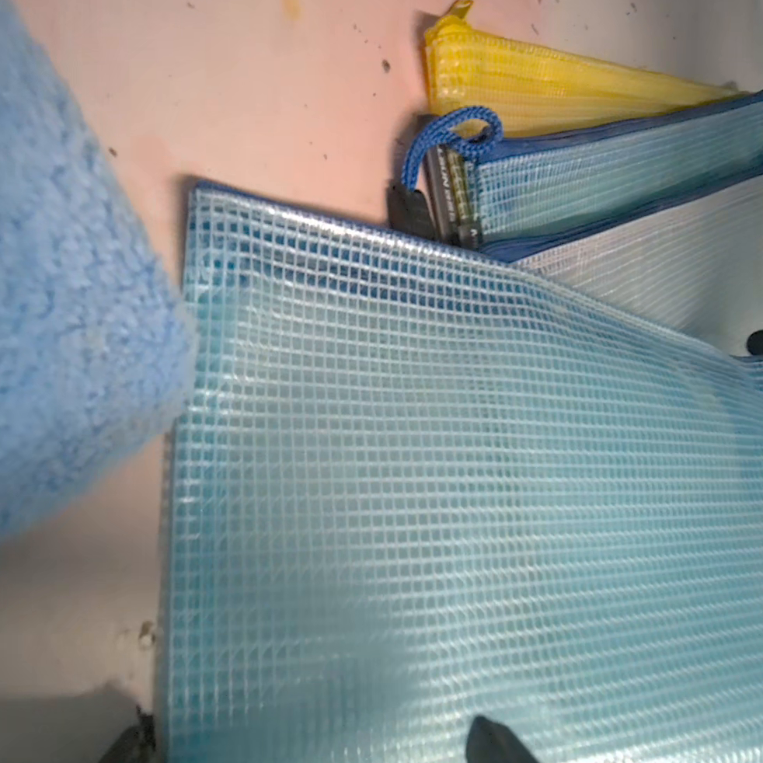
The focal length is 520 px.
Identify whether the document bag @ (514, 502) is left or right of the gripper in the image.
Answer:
right
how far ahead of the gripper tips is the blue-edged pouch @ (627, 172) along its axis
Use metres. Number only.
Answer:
0.178
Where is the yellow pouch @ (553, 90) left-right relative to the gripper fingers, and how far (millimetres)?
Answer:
right: 87
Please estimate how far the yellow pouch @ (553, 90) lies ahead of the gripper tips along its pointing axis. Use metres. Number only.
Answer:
0.159
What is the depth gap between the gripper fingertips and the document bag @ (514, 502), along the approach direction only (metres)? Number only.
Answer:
0.052
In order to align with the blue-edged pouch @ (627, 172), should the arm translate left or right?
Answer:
right
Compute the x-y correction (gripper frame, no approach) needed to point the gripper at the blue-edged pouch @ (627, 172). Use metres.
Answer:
right: 0.131, up: 0.081
